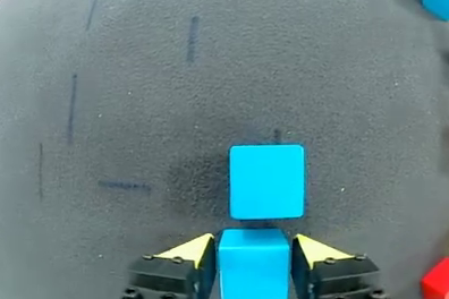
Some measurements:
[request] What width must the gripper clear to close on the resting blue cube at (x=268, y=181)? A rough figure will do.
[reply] 32mm
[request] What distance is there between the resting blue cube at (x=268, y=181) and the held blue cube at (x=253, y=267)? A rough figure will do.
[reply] 37mm
